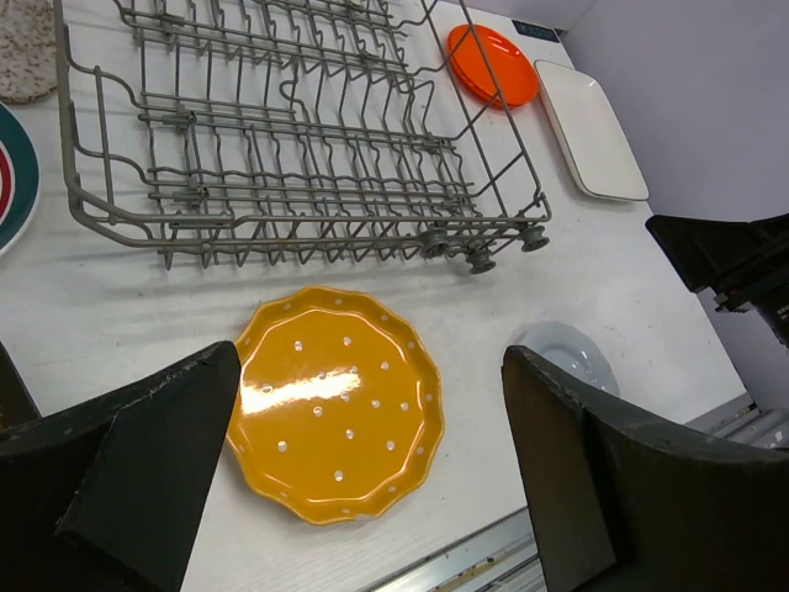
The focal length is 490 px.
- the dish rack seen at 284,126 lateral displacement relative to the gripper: left by 10.4 centimeters
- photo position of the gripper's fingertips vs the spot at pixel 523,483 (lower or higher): higher
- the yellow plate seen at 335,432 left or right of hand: left
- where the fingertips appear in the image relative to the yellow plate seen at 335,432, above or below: above
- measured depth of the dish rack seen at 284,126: 50.7 centimeters
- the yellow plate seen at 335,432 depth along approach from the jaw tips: 8.7 centimeters
